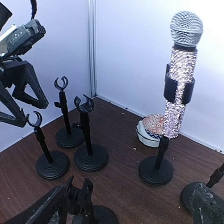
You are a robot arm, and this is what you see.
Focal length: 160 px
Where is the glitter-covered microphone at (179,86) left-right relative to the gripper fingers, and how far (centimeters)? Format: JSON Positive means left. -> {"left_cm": -8.2}
